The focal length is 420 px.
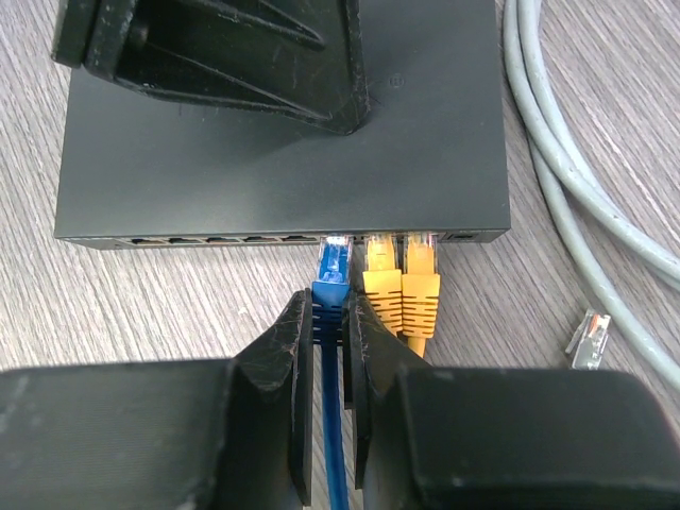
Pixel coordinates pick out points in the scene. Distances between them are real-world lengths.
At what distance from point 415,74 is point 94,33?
100 millimetres

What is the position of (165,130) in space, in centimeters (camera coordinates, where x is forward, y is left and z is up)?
(14.9, 6.4, 4.5)

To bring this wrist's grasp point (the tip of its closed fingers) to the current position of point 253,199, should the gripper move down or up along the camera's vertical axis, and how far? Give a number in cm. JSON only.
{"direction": "up", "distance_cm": 3.7}

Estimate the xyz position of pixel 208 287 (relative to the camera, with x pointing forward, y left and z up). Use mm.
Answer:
(164, 52, -13)

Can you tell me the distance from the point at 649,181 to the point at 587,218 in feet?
0.093

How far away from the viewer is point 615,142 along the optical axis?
0.160 metres

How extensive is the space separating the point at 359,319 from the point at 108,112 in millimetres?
121

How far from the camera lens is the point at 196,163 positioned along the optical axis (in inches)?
5.77

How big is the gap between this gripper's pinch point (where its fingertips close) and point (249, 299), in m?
0.035

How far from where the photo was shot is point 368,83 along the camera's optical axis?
14.5 centimetres

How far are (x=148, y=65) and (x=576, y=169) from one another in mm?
138

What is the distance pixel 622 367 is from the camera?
0.147 metres

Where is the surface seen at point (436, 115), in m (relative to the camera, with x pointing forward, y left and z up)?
(0.141, -0.032, 0.047)

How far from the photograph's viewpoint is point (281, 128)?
146 millimetres

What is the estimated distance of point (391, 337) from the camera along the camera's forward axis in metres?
0.100

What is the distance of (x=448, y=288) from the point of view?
0.512ft

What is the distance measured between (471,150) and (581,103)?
0.063m

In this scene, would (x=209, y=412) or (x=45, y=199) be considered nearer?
(x=209, y=412)

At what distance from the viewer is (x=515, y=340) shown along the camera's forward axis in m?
0.151

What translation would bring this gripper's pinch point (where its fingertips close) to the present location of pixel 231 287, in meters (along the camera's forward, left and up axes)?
(0.014, 0.041, 0.005)

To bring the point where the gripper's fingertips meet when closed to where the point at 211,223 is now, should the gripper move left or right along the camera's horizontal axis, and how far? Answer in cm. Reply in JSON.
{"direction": "left", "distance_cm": 4.2}

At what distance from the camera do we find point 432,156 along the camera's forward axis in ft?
0.455

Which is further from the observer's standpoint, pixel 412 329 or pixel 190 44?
pixel 412 329

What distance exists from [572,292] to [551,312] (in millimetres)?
11

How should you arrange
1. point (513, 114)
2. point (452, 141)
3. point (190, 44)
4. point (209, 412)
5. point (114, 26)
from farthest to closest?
point (513, 114) > point (452, 141) > point (190, 44) > point (114, 26) > point (209, 412)

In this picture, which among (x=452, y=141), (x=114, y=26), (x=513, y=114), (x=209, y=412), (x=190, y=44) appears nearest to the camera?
(x=209, y=412)

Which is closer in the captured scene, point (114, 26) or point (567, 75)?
point (114, 26)
